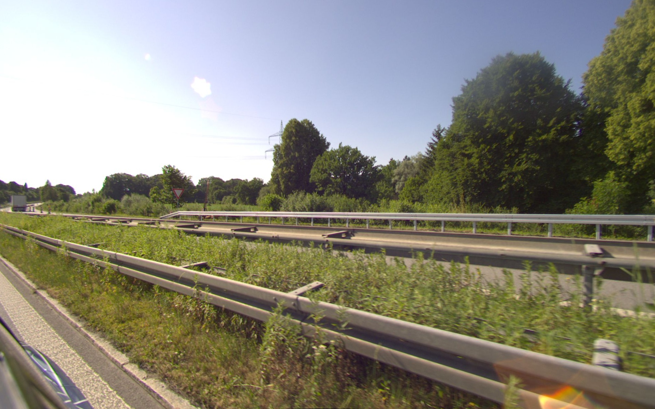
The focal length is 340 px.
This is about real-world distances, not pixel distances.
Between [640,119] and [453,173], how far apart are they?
16.8 metres

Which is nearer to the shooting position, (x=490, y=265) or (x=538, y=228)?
(x=490, y=265)

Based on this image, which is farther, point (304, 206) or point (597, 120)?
point (597, 120)

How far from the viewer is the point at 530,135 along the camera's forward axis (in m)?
35.3

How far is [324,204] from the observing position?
78.5 ft

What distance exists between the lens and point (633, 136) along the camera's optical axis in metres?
27.1

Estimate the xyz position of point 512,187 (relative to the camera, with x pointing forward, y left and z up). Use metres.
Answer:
(35.24, -19.72, 1.54)

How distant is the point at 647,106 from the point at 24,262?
40.7 metres

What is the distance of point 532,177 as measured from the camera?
34060 millimetres

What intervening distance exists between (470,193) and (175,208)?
3582 centimetres

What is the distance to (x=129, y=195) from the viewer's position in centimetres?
6033

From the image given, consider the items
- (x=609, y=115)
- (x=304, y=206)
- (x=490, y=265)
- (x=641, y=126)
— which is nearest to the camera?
(x=490, y=265)

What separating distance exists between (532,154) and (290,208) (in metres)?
26.0

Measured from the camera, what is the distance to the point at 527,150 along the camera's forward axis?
35112 millimetres

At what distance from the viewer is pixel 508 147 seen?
1418 inches

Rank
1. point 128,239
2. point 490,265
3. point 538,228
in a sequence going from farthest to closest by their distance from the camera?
1. point 538,228
2. point 128,239
3. point 490,265

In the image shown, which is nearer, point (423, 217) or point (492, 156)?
point (423, 217)

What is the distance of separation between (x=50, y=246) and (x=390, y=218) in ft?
42.7

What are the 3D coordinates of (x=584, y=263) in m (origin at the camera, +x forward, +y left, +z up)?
(2.54, -1.96, -0.44)

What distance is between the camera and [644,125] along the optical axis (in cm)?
2641

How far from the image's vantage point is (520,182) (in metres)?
34.3

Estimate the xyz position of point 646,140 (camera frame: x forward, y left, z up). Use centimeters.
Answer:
(2695, -2563, 483)

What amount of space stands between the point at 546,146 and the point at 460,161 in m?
8.50
